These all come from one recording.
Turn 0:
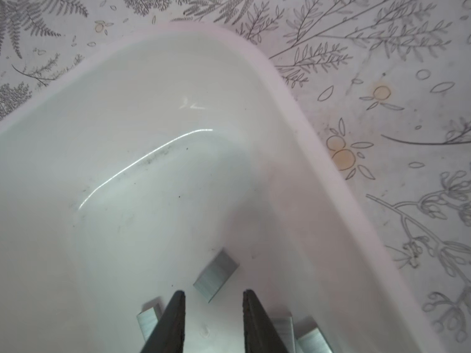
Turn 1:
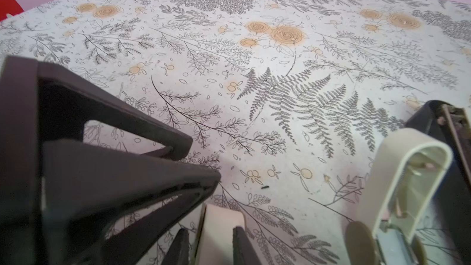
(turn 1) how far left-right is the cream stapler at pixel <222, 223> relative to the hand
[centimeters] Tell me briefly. 0.7 cm to the right or so.
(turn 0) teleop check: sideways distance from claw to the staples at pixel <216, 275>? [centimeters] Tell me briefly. It comes to 0.3 cm to the right.
